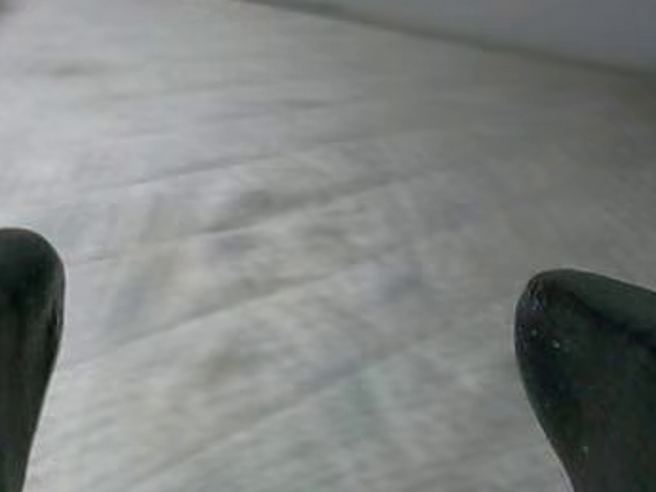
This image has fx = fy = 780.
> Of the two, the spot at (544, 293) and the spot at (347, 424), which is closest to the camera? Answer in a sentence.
The spot at (544, 293) is closer.
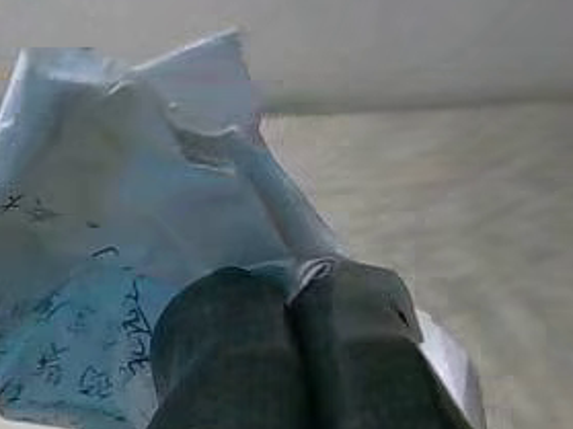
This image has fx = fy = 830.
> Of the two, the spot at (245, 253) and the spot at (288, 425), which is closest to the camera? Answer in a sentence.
The spot at (288, 425) is closer.
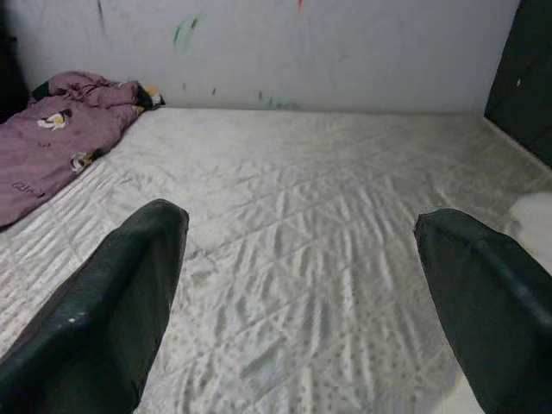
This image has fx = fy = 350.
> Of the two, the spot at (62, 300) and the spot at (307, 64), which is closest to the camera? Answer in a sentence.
The spot at (62, 300) is closer.
